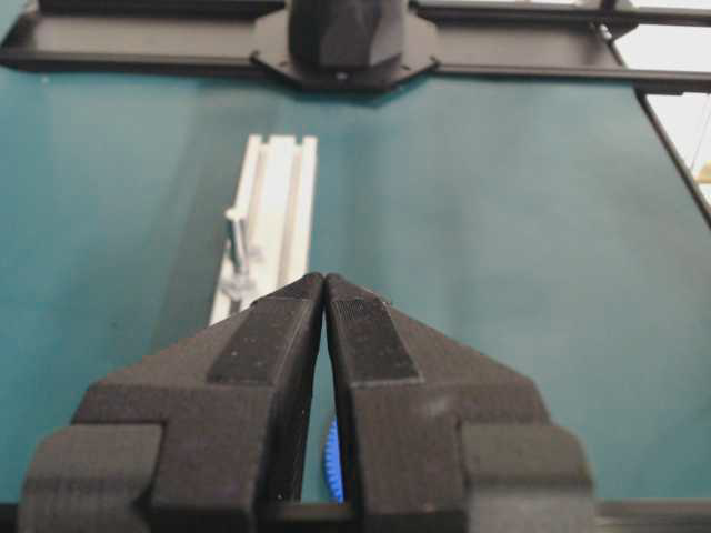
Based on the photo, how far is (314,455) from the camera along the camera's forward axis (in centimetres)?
42.1

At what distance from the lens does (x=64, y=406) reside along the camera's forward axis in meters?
0.43

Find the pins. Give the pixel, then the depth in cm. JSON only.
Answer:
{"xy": [236, 238], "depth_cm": 47.8}

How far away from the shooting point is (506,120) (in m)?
0.75

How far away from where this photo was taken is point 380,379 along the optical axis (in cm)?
9.8

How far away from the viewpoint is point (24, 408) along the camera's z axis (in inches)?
17.06

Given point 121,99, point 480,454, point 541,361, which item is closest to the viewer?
point 480,454

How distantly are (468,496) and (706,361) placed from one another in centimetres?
45.7

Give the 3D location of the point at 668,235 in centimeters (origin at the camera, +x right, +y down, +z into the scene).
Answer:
(27.4, -2.2, 59.3)

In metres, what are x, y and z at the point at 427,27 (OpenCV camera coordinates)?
(0.107, -0.298, 0.897)

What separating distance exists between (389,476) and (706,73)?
2.838 ft

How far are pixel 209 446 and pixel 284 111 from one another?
69.6cm

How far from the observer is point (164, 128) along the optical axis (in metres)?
0.72

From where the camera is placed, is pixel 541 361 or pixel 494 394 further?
pixel 541 361

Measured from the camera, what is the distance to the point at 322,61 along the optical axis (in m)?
0.78

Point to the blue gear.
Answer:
(331, 460)

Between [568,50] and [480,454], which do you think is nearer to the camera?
[480,454]

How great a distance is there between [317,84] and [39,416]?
1.547 feet

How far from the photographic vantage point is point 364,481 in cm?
9.0
